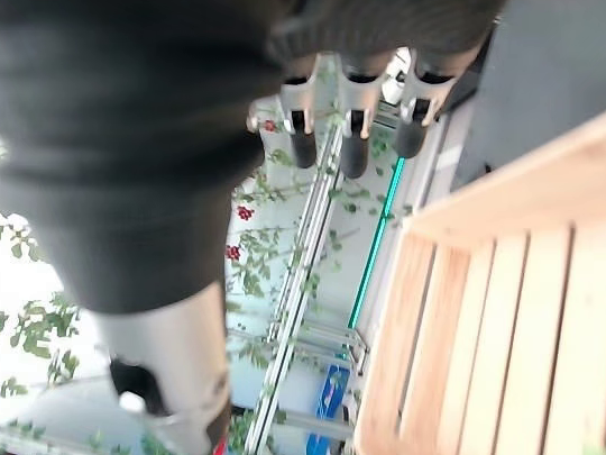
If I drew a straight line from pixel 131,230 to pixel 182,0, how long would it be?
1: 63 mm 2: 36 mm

2

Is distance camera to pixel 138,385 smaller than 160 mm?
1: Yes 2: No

1

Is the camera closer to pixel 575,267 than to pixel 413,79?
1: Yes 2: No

2

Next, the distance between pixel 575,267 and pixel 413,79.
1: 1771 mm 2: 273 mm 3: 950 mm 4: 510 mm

2

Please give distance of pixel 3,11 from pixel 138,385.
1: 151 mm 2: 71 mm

2

